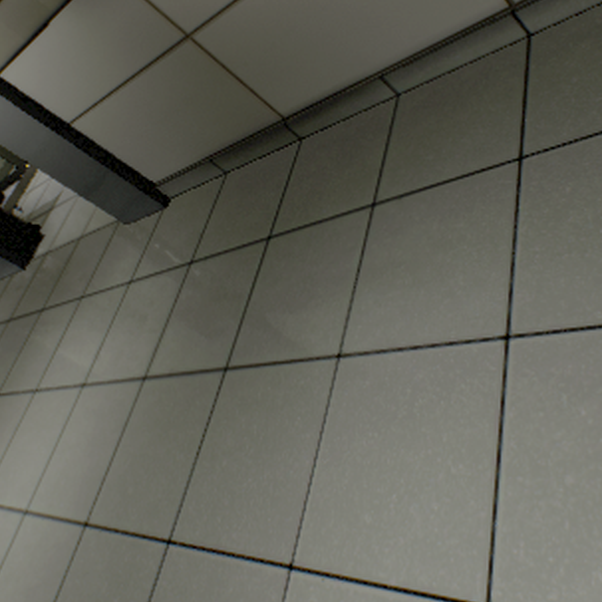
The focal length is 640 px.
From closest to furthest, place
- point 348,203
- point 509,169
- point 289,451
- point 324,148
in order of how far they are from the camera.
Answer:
point 509,169 → point 289,451 → point 348,203 → point 324,148

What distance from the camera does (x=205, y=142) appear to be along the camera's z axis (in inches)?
107

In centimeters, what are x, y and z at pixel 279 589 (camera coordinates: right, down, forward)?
(-5, 62, 155)

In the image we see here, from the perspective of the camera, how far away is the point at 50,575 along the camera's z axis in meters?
2.28

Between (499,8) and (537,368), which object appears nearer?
(537,368)

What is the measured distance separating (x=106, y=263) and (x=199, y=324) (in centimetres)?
125

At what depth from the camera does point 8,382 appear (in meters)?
3.53

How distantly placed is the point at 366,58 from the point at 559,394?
130cm

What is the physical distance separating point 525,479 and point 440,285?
1.71 ft

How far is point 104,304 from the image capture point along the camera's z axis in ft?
10.2

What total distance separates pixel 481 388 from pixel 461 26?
1.12 m

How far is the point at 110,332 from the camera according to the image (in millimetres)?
2908

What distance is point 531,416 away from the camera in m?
1.28

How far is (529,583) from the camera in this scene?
1164 mm

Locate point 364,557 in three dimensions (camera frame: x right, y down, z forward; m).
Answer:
(0.13, 0.51, 1.43)

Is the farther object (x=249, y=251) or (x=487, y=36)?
(x=249, y=251)

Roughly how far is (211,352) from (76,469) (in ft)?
2.42

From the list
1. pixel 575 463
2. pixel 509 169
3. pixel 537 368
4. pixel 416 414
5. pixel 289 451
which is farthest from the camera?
pixel 289 451

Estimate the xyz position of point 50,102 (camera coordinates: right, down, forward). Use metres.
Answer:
(-1.12, -0.90, 2.74)

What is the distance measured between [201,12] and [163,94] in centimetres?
52

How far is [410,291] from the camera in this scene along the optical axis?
5.49 feet

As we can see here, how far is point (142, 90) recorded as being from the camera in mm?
2505

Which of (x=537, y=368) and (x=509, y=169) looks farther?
(x=509, y=169)
